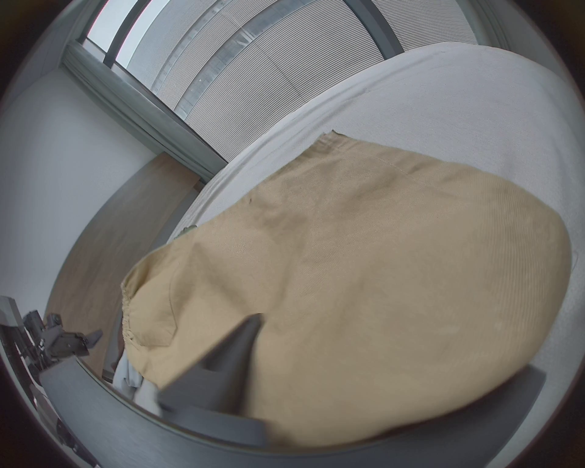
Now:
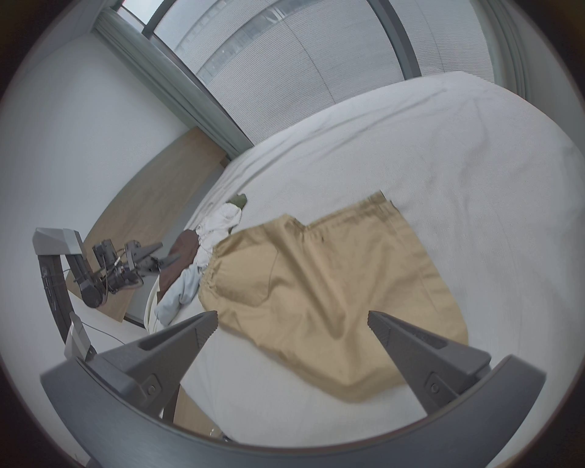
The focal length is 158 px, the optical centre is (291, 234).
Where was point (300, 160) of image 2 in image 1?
[265, 159]
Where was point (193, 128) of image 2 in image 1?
[161, 154]
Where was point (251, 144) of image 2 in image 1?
[226, 164]
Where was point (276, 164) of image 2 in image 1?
[237, 175]
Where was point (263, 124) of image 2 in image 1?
[235, 138]
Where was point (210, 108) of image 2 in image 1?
[174, 129]
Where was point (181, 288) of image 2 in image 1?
[125, 371]
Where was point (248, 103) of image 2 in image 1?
[215, 117]
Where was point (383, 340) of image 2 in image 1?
on the gripper
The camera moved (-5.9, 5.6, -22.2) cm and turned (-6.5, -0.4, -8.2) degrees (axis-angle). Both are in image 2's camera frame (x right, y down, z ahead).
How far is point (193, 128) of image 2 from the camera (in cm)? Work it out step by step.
Match in image 1: (161, 154)
Lens distortion: too large to triangulate
Depth ≈ 106.3 cm
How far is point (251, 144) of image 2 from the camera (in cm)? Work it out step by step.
Match in image 1: (226, 164)
Lens distortion: too large to triangulate
Depth ≈ 123.4 cm
